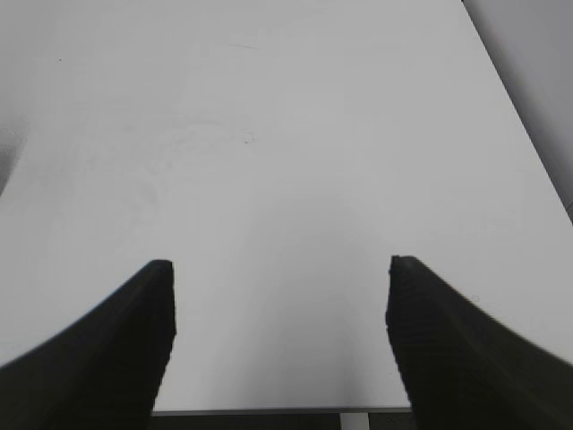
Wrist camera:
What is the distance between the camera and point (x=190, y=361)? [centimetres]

I'd estimate 33.2 centimetres.

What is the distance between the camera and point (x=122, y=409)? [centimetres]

I'd estimate 8.5 centimetres.

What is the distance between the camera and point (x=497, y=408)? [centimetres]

I'd estimate 6.6 centimetres.

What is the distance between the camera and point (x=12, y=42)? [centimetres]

I'd estimate 54.5 centimetres.

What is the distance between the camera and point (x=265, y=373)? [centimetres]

I'd estimate 33.0 centimetres.

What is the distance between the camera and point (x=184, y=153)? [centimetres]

I'd estimate 45.6 centimetres.

